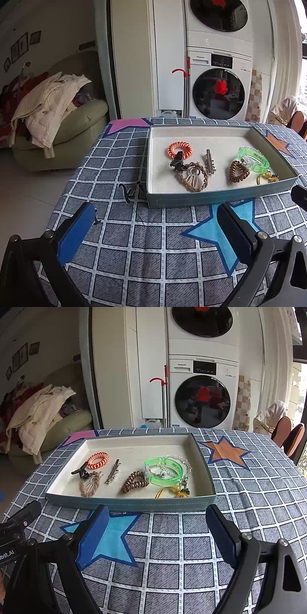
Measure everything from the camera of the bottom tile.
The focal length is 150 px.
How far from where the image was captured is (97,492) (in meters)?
0.248

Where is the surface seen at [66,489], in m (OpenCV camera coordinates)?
(-0.181, 0.057, 0.259)

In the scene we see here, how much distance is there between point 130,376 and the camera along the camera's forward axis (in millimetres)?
909

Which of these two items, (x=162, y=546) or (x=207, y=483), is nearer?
(x=162, y=546)

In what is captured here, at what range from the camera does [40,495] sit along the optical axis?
0.819ft

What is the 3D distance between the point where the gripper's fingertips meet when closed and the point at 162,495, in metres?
0.112

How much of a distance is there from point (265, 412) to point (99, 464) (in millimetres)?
1066

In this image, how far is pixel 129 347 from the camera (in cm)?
79.1

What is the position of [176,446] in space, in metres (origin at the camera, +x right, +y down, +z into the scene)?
(0.060, -0.038, 0.371)

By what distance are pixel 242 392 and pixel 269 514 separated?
4.213ft

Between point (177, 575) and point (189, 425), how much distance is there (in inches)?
49.93

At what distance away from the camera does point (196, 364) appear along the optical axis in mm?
964

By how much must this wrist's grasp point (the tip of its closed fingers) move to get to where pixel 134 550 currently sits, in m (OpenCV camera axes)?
(-0.029, 0.074, 0.035)

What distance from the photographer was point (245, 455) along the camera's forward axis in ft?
1.073

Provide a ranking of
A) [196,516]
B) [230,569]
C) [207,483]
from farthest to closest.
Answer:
[207,483], [196,516], [230,569]

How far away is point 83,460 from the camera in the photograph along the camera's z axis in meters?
0.344

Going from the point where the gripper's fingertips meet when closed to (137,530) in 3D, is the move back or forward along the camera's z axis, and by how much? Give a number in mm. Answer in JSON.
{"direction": "forward", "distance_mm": 62}

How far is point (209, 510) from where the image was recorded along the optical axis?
9.9 cm

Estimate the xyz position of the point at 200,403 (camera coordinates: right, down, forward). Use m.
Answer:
(0.405, -0.493, 1.144)

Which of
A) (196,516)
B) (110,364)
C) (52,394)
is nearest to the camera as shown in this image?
(196,516)

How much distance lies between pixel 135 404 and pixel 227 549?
1.228m

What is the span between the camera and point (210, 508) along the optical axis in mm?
98

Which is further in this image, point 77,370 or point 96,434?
point 77,370

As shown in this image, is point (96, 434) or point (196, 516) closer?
point (196, 516)

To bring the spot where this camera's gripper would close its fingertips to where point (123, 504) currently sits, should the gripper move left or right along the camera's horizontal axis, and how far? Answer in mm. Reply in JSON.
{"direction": "left", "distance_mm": 47}

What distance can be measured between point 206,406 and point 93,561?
4.224ft

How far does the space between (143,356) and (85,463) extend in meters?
1.172
